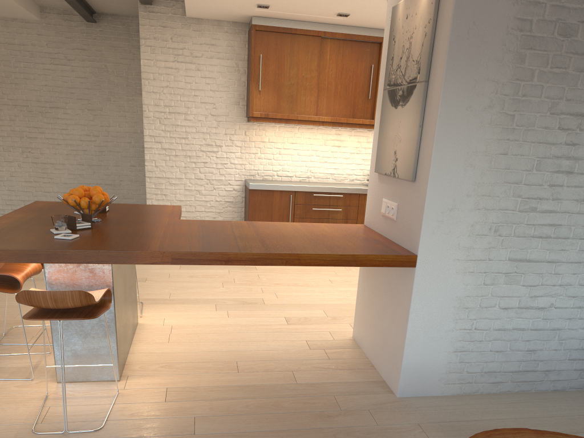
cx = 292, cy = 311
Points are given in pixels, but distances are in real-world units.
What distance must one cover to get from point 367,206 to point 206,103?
3.77m

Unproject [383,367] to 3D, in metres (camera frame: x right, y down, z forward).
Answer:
(0.62, 0.38, 3.38)

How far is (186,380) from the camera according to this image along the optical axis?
320 cm

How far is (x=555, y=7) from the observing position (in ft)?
8.22

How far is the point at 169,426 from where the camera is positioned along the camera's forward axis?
8.85 feet

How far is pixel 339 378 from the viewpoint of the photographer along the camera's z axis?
3.35m

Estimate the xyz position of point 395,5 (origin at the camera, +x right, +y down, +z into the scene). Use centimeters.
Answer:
(64, -189, 307)

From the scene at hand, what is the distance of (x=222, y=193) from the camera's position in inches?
271

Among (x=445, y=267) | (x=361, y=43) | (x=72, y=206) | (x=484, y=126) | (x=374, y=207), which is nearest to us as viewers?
(x=484, y=126)

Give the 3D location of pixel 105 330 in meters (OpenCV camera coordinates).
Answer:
(-1.13, 0.11, 3.01)

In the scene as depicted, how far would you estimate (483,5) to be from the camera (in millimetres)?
2445

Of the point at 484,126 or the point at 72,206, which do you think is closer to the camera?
the point at 484,126

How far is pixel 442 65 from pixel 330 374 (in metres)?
1.96

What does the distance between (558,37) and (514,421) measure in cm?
210

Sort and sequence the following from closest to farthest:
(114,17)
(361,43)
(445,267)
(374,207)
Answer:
(445,267) < (374,207) < (361,43) < (114,17)

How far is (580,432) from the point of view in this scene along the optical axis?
2.88m

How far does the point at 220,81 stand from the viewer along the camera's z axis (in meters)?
6.40

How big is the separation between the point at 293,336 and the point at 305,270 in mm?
2102

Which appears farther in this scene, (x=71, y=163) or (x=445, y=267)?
(x=71, y=163)

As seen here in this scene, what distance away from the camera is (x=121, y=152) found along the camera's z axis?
7902 millimetres

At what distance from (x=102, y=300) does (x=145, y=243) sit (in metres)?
0.41

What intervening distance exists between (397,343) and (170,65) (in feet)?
16.5

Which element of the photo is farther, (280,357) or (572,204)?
(280,357)
